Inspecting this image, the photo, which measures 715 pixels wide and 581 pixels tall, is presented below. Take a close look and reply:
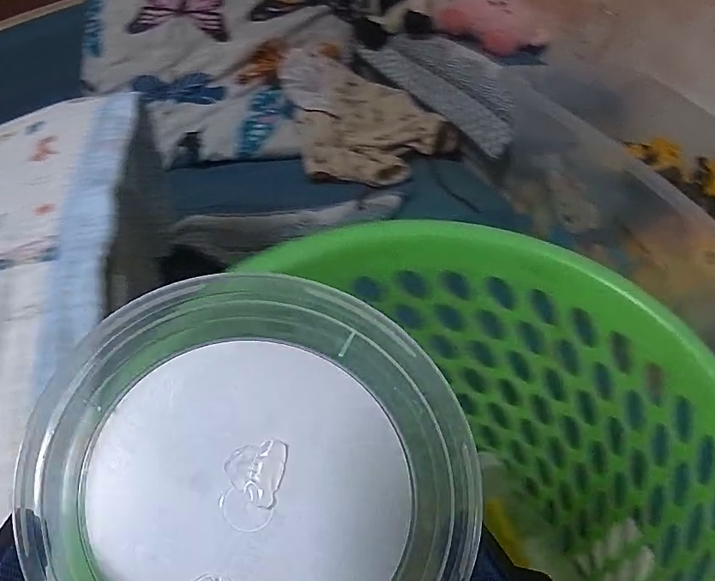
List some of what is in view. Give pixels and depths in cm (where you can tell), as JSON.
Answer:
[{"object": "green perforated basket", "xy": [669, 418], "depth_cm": 21.8}, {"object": "clear plastic cup", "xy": [249, 495]}]

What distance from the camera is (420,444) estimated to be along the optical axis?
104 mm

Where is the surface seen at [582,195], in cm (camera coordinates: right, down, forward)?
(27.8, -12.1, 60.0)

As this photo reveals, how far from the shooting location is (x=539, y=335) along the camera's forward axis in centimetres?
26.5

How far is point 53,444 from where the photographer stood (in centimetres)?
9.1

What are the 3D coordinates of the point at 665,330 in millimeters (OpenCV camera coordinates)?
(147, 13, 220)

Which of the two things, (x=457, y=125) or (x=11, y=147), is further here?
(x=457, y=125)

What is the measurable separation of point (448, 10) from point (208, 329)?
1.061 m

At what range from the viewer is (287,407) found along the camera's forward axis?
0.101m

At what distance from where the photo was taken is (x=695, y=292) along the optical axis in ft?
1.585

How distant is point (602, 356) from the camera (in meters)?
0.247

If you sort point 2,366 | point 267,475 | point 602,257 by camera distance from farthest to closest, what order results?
1. point 602,257
2. point 2,366
3. point 267,475

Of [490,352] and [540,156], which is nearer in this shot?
[490,352]

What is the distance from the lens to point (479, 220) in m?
0.816

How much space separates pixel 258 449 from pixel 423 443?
0.033 m

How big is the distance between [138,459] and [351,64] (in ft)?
3.799

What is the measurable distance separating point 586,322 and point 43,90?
118.9 centimetres

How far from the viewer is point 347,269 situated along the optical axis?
0.242 m
